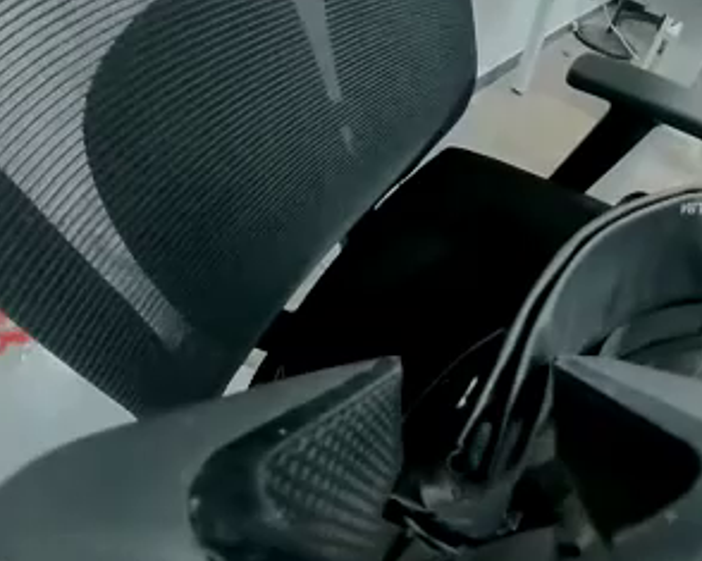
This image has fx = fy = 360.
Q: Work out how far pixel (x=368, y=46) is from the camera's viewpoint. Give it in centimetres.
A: ~24.3 cm
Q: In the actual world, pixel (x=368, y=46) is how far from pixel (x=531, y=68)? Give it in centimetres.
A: ~136.9 cm
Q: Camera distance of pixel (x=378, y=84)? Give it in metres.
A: ~0.268 m
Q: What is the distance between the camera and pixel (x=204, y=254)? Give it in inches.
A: ~9.2 in
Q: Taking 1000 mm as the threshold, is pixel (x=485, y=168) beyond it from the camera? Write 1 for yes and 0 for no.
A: 0
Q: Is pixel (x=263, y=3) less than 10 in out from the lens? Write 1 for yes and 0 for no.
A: 1
